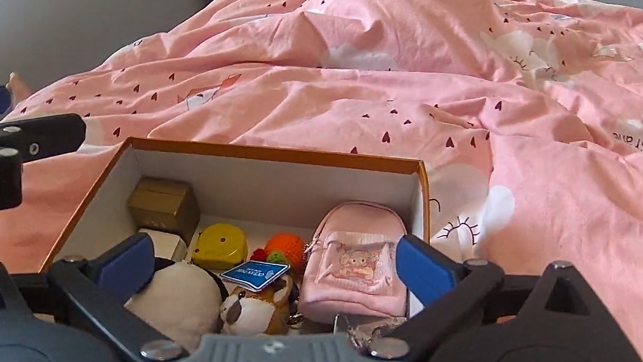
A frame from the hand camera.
> If a cursor that belongs on the blue tag seen at (x=255, y=275) sat on the pink miniature backpack pouch instead, which way would it be off, left or right?
right
> Compared with panning left, does panning the camera right carry more or less chance of the yellow rounded plastic toy blocking the middle of the view?
less
> After rotating the photo 90 degrees counterclockwise, is the orange crocheted ball higher or lower than the gold cardboard cube seen at (x=164, y=205)?
higher
> Suppose the arm on whichever side of the frame is closer handles the yellow rounded plastic toy. Is that the right-side arm?
no
> Scanning the photo from the right edge inward, does the blue tag seen at (x=255, y=275) show up earlier than the pink miniature backpack pouch?
no
> Which of the orange crocheted ball or the gold cardboard cube seen at (x=164, y=205) would come nearer the other if slid leftward in the camera's view?
the orange crocheted ball
